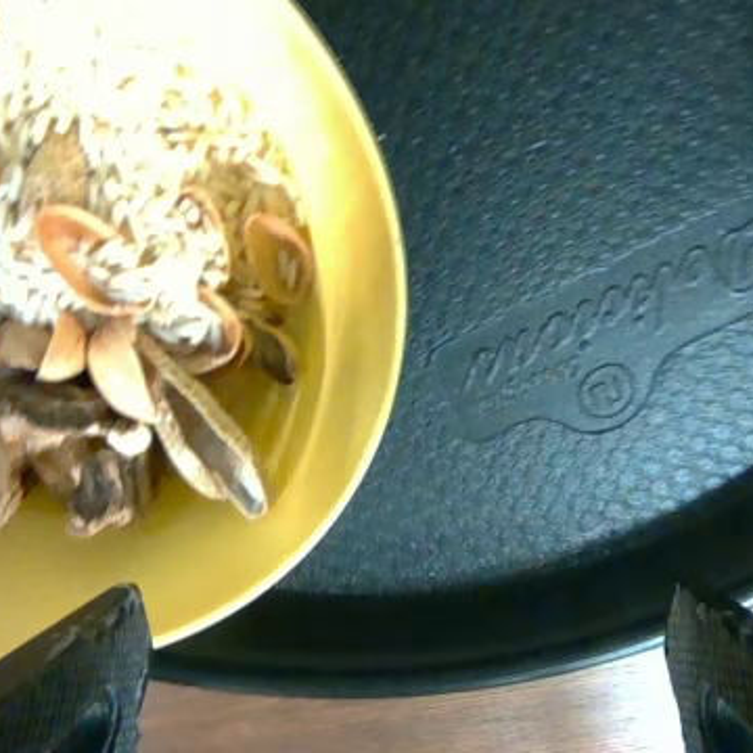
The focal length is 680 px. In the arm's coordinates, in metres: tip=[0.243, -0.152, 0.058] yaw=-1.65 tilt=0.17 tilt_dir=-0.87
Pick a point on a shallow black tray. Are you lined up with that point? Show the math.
Shallow black tray: at (726, 356)
Going straight down, the gripper lands at: (376, 429)
Error right in the image ≈ 0.084 m
Error up in the image ≈ 0.015 m
Image right, in the arm's axes = (cos(yaw), sin(yaw)) = (cos(-1.65), sin(-1.65)) = (-0.079, -0.997)
Image up, in the arm's axes = (-sin(yaw), cos(yaw)) = (0.997, -0.079)
Move = error right × image right + error up × image up = 0.084 × (-0.079, -0.997) + 0.015 × (0.997, -0.079) = (0.008, -0.085) m
Target = tip + move = (0.243, -0.152) + (0.008, -0.085) = (0.251, -0.237) m
Length of the move = √(0.008² + (-0.085)²) = 0.085 m
Lined up (within 0.02 m)? 0.085 ≥ 0.02, so no
